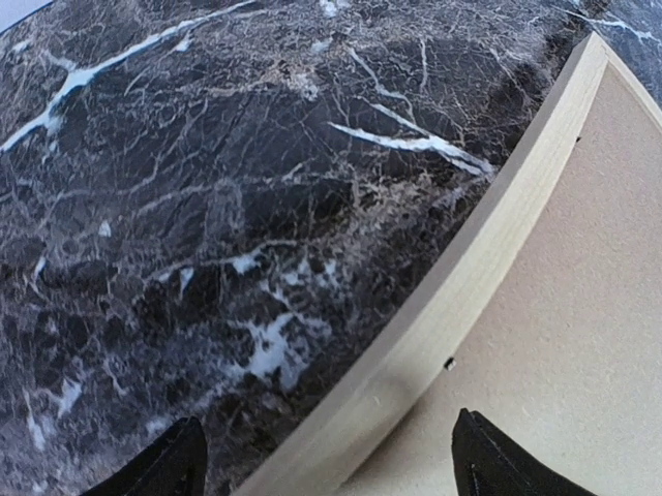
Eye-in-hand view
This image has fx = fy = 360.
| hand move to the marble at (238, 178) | left 1 inch, up 2 inches, forward 3 inches |
